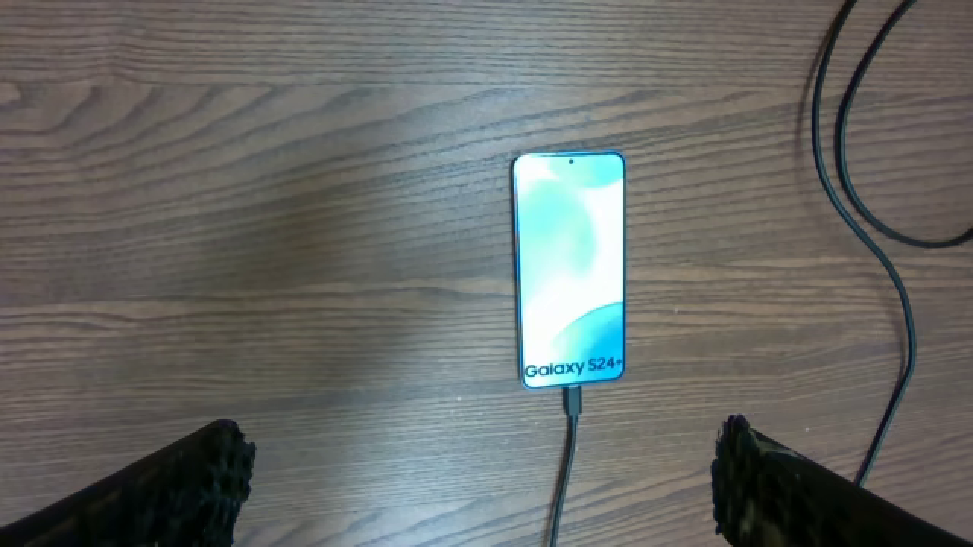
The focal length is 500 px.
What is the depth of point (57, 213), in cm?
27.9
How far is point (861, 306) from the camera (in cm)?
38.8
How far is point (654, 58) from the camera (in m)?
0.324
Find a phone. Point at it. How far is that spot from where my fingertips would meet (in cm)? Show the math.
Where the fingertips would meet: pixel (483, 449), depth ≈ 9.5 cm
Phone: pixel (569, 183), depth ≈ 31.9 cm
Ahead = object depth - fingertip depth = 31.9 - 9.5 = 22.4 cm
Right of the fingertips ≈ 5.3 cm
Down from the fingertips ≈ -9.3 cm
Straight-line distance = √(ahead² + right² + down²) = √(22.4² + 5.3² + (-9.3)²) = 24.8 cm
